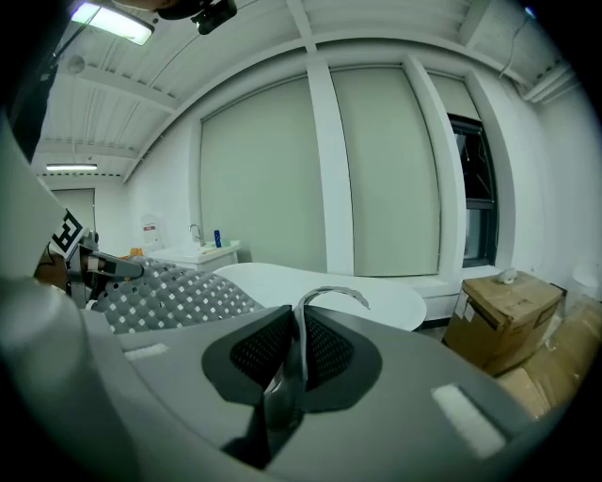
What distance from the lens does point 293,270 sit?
1.034 m

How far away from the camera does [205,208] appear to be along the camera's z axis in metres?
1.459

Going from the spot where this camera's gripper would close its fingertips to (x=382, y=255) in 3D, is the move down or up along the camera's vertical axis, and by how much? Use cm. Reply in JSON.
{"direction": "down", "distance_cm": 8.5}

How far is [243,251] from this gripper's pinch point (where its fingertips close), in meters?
1.412

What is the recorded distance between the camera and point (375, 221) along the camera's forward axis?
99.0 cm

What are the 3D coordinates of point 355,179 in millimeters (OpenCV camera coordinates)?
(399, -436, 983)

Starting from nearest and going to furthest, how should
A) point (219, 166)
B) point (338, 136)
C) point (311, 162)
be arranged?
point (338, 136) < point (311, 162) < point (219, 166)

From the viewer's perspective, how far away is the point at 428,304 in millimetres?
683

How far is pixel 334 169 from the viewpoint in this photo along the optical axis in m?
0.911

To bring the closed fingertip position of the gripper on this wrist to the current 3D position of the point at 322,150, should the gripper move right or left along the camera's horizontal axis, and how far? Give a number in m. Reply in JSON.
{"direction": "right", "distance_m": 0.153}

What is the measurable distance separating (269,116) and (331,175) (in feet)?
2.928

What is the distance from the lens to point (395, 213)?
0.937 m

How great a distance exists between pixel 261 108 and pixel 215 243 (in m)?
1.380

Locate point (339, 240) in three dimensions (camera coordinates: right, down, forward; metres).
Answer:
(0.262, 0.019, 0.974)

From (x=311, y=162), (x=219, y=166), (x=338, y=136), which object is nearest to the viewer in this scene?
(x=338, y=136)

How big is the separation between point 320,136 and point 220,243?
1.205 m

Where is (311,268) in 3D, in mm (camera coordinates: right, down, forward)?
(88, 267, 1206)

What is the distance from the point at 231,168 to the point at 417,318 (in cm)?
181.9

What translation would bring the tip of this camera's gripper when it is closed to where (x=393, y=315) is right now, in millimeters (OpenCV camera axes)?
(535, 395, 568)

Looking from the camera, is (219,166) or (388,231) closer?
(388,231)

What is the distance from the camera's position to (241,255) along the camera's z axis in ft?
4.600

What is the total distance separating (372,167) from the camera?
932 millimetres

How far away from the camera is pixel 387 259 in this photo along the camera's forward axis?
1.005 metres

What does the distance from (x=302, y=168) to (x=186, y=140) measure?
1.504m

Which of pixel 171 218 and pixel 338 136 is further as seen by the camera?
pixel 171 218

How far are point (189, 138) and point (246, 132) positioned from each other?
779 mm

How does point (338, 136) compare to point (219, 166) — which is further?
point (219, 166)
